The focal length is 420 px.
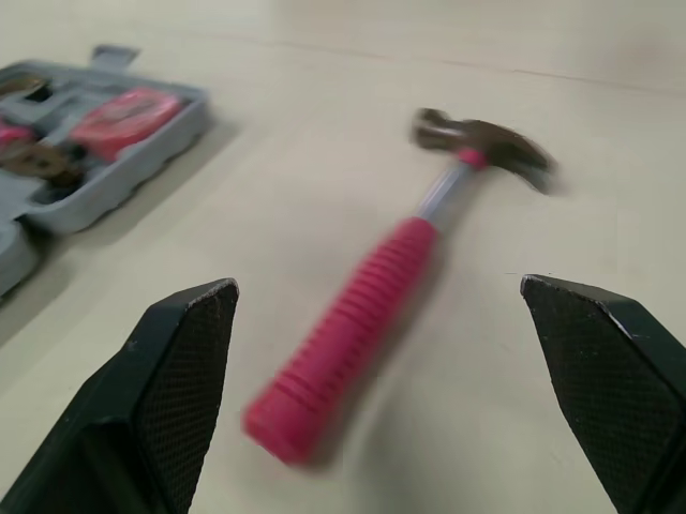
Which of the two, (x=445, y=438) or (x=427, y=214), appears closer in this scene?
(x=445, y=438)

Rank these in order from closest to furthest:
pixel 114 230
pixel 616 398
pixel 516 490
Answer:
pixel 616 398
pixel 516 490
pixel 114 230

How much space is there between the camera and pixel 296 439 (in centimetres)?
11.2

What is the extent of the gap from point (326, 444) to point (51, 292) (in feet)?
0.428

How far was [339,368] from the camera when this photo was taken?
0.124m

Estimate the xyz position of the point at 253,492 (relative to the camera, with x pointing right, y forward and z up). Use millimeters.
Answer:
(-24, 107, -61)

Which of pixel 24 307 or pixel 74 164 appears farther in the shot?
pixel 74 164

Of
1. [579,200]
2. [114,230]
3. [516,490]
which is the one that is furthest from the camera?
[114,230]

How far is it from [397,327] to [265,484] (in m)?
0.060

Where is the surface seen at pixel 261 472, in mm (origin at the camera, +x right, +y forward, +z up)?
(-22, 111, -58)

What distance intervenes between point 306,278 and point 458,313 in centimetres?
5.6

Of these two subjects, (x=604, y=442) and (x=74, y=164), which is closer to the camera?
(x=604, y=442)

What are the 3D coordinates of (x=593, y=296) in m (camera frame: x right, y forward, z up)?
(0.046, 0.076, -0.007)

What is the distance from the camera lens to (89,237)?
0.617 ft

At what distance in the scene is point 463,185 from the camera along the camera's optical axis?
178 millimetres

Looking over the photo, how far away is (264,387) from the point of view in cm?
12.8

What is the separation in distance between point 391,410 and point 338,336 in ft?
0.087

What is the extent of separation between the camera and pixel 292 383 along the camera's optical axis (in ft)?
0.388

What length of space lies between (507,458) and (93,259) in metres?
0.173

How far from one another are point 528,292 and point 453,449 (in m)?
0.047

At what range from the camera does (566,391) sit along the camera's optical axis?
83mm

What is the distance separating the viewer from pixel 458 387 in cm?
12.1

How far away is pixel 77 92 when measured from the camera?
0.922ft
